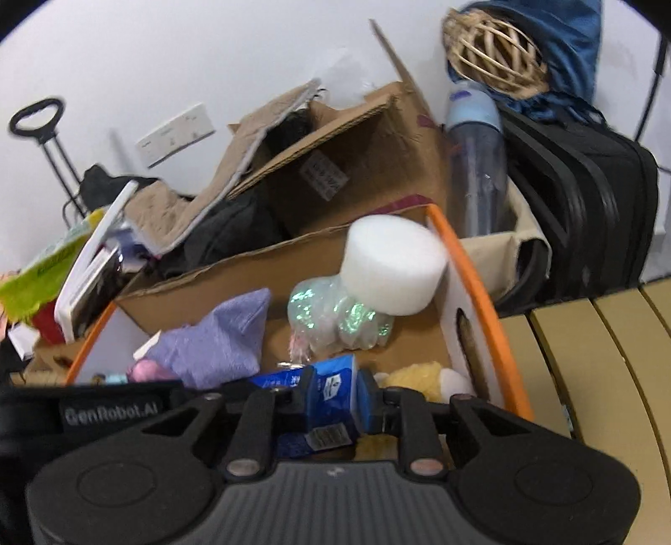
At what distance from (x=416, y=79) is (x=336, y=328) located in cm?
63.3

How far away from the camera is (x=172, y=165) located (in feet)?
2.326

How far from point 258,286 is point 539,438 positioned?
22.6 centimetres

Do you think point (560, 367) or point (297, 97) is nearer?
point (560, 367)

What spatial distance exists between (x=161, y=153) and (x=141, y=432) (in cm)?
87.5

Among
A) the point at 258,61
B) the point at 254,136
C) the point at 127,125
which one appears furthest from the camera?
the point at 127,125

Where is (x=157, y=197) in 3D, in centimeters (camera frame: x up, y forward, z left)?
(14.6, 36.2, 24.8)

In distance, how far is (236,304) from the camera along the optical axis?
22.1 cm

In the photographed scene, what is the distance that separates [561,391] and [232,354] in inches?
8.32

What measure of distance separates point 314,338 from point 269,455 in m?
0.129

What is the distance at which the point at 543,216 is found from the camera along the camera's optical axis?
230 millimetres

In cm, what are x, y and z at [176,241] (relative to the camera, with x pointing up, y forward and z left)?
(6.2, 27.9, 16.0)

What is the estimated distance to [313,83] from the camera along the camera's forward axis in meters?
0.368

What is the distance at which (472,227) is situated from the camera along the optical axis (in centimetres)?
26.8

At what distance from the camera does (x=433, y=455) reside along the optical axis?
0.060 m

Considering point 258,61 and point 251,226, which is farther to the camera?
point 258,61

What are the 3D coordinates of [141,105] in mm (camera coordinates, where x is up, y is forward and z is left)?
(529, 583, 523)

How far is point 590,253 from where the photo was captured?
165mm

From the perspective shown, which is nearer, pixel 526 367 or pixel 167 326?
pixel 526 367

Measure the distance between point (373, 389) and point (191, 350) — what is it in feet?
0.568

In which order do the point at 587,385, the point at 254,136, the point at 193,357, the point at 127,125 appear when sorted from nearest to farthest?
the point at 587,385 < the point at 193,357 < the point at 254,136 < the point at 127,125

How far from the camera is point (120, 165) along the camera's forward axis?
70.3 cm

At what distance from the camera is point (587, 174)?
16.0cm
